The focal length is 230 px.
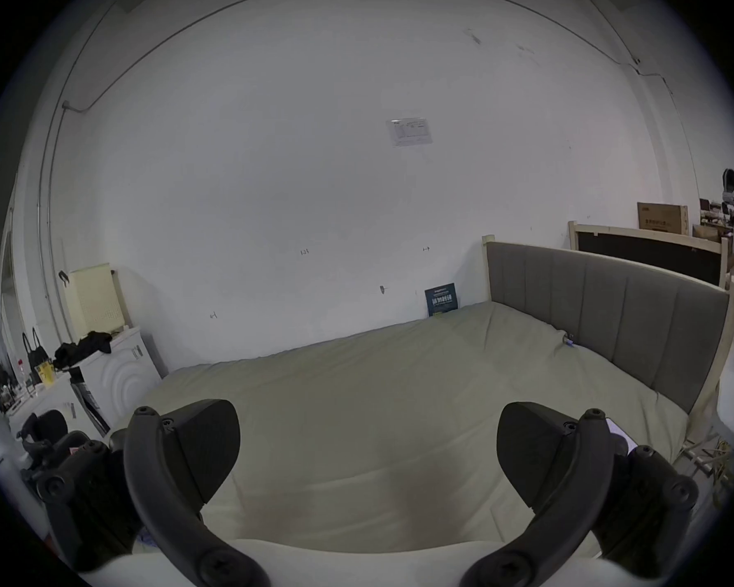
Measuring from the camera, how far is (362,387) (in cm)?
73.2

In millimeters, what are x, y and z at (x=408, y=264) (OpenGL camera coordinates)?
(215, 149, -1189)

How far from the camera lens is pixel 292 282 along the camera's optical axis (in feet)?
3.805

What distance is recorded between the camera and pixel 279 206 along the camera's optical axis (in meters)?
1.066

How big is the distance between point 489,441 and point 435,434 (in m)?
0.131

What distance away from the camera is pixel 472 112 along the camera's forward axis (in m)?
1.001

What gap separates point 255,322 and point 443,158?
53.07 inches

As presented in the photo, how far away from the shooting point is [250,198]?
3.413 feet

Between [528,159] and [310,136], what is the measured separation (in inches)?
51.51

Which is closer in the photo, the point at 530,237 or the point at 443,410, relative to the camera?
the point at 443,410

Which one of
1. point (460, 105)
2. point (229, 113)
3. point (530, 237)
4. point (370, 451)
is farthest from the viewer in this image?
point (530, 237)

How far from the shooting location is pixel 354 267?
1170 mm

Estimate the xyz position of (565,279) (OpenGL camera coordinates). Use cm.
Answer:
(65.6, 4.8, -59.0)

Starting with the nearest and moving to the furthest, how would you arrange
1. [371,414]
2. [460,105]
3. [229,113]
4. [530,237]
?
[371,414], [229,113], [460,105], [530,237]

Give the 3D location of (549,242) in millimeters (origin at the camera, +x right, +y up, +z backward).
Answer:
(1208, 341, -1218)

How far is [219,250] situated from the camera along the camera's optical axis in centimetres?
108.6

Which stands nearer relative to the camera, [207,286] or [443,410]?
[443,410]

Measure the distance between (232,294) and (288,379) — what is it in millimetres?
610

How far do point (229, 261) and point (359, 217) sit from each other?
0.729 metres

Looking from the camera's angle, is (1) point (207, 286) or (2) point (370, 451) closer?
(2) point (370, 451)

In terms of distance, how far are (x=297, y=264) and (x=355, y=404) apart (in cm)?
75.8

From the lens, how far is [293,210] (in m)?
1.078

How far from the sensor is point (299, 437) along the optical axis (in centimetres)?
55.2
